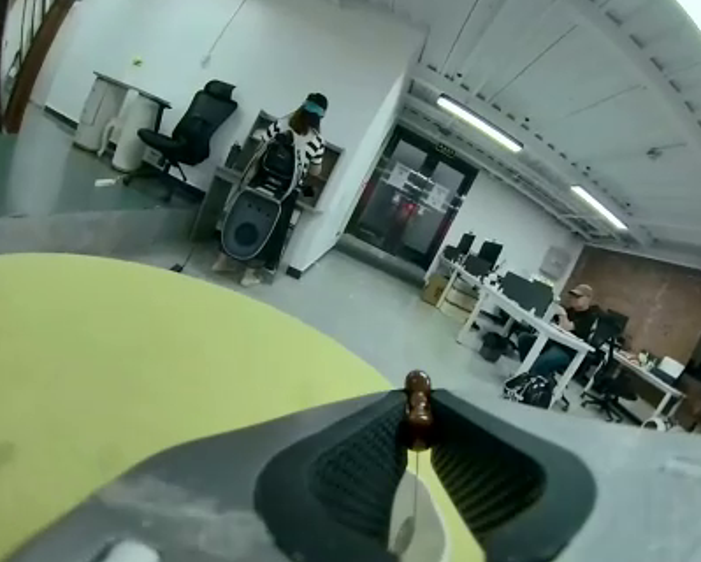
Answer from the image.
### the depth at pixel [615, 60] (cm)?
87.8 centimeters

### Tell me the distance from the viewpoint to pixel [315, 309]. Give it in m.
2.115 meters

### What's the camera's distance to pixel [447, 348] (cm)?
245.1 centimeters

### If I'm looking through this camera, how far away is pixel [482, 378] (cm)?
210.6 centimeters

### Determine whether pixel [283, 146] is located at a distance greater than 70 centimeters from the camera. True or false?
True

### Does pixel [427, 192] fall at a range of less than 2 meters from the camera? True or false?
False

